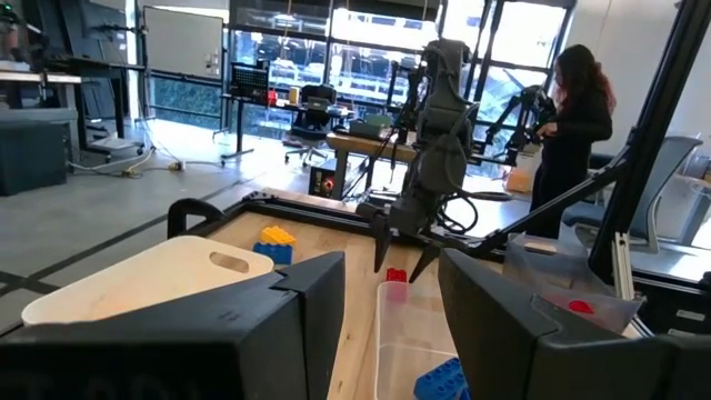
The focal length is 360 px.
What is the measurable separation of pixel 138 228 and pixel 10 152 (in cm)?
118.8

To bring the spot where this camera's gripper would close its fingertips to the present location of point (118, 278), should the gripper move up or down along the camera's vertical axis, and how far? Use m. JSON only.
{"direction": "down", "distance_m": 0.060}

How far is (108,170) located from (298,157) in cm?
195.6

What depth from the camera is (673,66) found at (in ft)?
1.907

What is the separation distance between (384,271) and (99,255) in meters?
2.127

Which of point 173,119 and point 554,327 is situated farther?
point 173,119

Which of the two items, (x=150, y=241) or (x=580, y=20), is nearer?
(x=150, y=241)

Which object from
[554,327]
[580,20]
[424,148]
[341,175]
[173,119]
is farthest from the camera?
[173,119]

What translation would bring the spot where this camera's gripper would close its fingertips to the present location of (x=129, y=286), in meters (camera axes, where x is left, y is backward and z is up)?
(0.261, -0.280, -0.071)

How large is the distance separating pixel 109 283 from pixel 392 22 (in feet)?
14.068

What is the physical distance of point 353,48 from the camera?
4.170 meters

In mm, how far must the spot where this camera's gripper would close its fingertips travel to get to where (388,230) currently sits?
464

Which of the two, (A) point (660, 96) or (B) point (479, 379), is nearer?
(B) point (479, 379)

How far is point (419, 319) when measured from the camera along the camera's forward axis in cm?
50.7

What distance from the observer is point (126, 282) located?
38.5 centimetres

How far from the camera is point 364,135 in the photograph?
7.149 ft

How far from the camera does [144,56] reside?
4.262 metres

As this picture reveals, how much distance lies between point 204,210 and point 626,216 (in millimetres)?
786

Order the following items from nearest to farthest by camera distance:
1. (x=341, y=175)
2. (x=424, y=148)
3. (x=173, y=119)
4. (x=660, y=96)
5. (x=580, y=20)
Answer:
(x=424, y=148), (x=660, y=96), (x=341, y=175), (x=580, y=20), (x=173, y=119)

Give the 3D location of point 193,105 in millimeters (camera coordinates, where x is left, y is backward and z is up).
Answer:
(2183, -4725, 1300)

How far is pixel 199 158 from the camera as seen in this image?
159.23 inches

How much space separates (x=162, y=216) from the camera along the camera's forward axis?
2695 mm

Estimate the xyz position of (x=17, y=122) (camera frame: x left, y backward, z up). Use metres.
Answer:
(2.522, -2.628, 0.595)

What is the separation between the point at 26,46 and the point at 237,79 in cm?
177.9

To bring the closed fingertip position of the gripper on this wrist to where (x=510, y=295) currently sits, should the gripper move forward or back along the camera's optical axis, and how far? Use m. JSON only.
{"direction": "back", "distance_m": 0.036}

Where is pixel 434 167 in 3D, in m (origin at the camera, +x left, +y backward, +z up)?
(-0.100, -0.476, 0.048)

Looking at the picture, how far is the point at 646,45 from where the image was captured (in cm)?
402.8
